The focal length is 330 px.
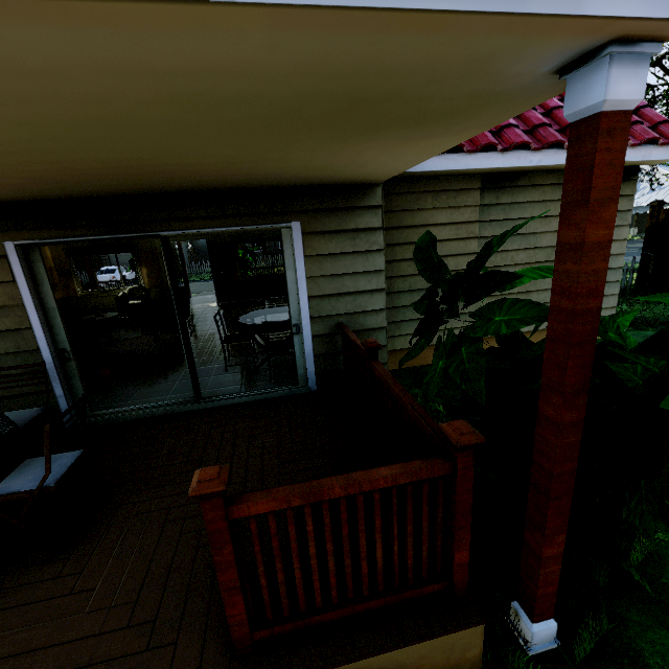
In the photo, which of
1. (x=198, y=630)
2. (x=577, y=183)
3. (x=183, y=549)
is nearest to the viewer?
(x=577, y=183)

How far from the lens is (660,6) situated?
0.95 m

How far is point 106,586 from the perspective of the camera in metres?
2.05

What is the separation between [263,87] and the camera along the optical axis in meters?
1.21

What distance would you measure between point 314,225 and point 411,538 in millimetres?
3247

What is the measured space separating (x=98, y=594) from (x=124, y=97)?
2629 mm

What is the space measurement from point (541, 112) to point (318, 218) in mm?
4316

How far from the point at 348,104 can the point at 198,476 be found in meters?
1.69

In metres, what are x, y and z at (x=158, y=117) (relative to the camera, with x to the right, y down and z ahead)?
(-0.74, -0.92, 1.41)

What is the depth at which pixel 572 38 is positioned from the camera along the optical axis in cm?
104

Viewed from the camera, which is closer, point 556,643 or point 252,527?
point 252,527

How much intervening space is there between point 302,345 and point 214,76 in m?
3.31

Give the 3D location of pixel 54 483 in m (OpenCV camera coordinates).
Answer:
(-1.89, 1.01, 2.27)

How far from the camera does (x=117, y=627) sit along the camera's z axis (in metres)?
1.82

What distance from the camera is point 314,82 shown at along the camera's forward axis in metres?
1.20

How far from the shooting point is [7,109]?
122 centimetres

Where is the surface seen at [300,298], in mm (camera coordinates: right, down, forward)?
(-415, -441, 4086)

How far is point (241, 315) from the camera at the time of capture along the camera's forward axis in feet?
18.4

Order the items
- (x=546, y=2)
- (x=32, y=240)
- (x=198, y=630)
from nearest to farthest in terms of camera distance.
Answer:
(x=546, y=2), (x=198, y=630), (x=32, y=240)

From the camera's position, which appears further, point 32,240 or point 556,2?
point 32,240

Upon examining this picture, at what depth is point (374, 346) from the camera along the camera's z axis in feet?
9.42

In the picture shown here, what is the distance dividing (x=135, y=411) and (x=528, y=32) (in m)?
4.74
